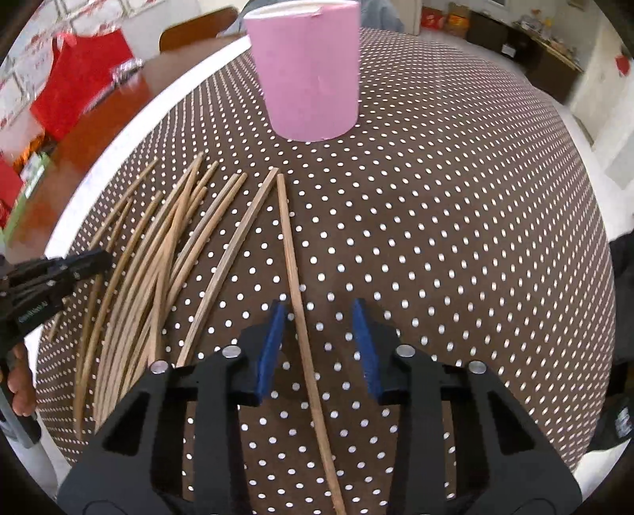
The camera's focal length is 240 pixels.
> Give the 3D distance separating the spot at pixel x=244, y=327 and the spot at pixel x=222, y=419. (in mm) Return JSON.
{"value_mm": 77}
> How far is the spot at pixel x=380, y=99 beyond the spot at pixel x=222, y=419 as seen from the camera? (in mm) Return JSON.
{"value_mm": 160}
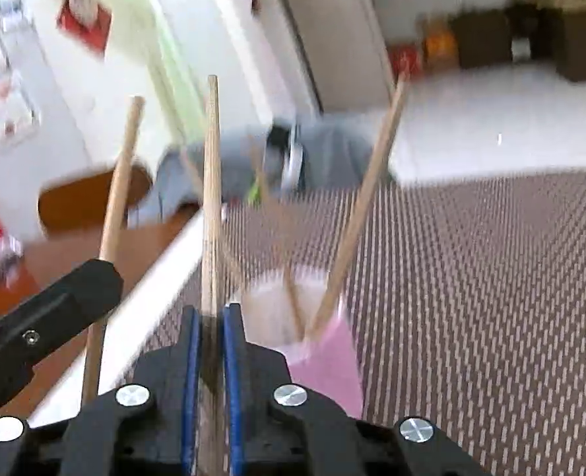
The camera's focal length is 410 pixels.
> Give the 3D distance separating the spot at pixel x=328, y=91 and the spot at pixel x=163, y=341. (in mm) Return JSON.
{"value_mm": 3530}
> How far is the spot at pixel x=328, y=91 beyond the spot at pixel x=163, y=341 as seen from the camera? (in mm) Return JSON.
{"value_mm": 3181}
